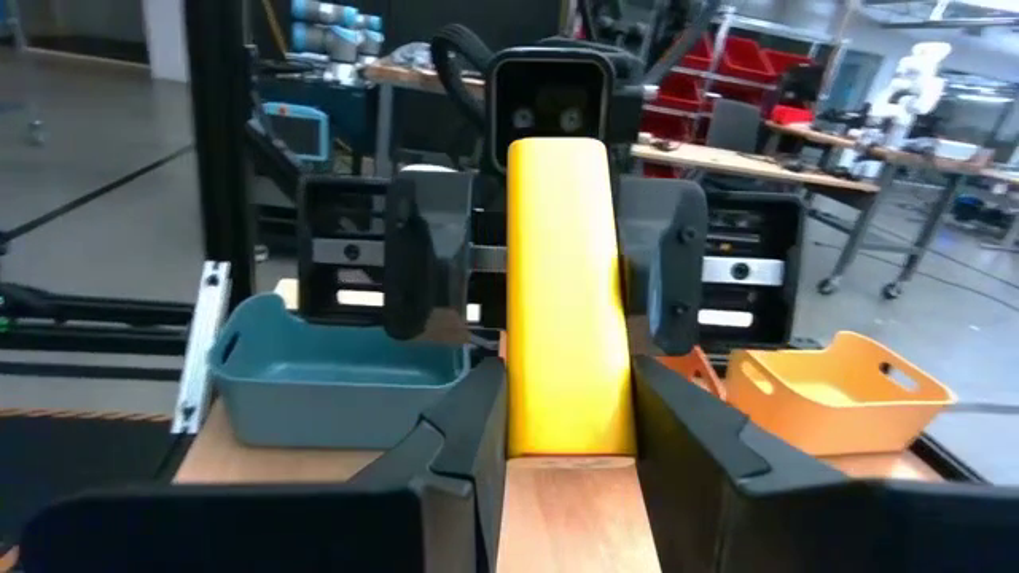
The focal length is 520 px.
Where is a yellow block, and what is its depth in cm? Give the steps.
Pixel: (567, 350)
Edge pixels: (509, 297), (620, 296)
Apparent size = sqrt((620 - 509)^2 + (297 - 296)^2) = 111 px
Real size ≈ 2.3 cm
Depth = focal length * real size / apparent size = 520 * 2.3 / 111 = 10.8 cm
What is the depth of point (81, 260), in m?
2.242
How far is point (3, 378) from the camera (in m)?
1.459
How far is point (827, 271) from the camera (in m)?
3.728
